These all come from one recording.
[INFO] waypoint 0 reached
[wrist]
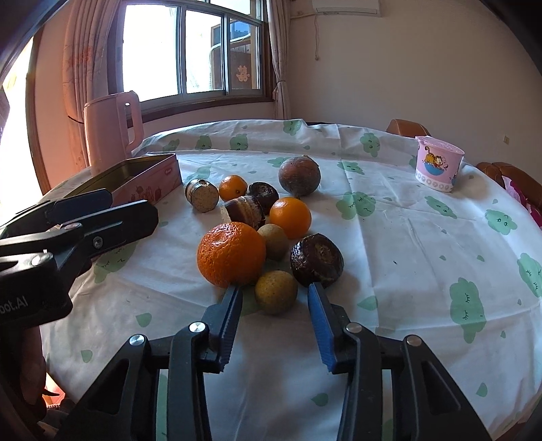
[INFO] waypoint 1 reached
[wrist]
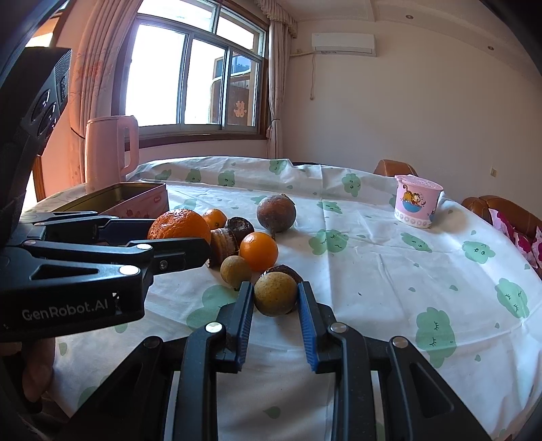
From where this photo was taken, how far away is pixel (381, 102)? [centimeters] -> approx. 179.9 cm
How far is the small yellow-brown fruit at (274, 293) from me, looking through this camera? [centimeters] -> approx. 10.7 cm
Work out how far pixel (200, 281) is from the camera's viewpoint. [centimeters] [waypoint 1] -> approx. 17.1 cm
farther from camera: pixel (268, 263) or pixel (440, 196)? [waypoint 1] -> pixel (440, 196)
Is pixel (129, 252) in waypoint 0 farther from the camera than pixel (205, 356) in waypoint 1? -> yes
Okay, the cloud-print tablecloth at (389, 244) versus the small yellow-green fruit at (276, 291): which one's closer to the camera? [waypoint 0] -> the small yellow-green fruit
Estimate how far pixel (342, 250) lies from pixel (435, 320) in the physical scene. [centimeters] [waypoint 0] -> approx. 9.5 cm
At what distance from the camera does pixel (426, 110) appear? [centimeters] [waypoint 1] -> approx. 156.0 cm
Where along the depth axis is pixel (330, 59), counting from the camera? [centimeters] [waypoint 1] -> approx. 182.8 cm
